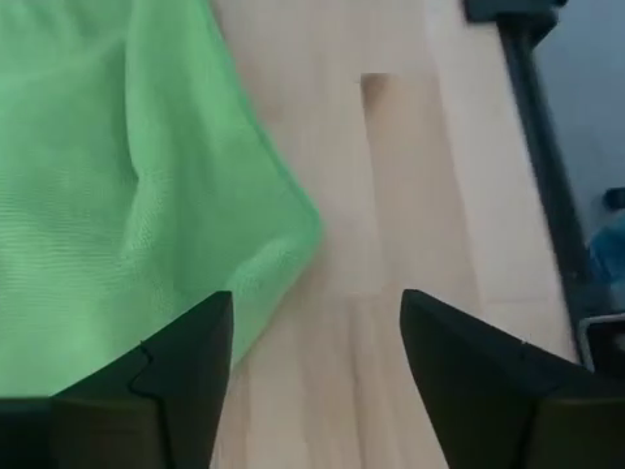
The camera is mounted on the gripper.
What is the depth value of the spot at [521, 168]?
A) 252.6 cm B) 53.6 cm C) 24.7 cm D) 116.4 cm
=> C
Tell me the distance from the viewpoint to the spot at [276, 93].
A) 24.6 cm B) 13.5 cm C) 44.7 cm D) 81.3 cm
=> A
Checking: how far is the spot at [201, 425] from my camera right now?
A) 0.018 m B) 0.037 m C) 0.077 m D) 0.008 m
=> C
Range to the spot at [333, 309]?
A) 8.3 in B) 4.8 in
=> A
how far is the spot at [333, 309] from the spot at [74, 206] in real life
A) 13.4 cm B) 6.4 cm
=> A
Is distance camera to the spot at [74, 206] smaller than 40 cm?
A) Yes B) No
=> A
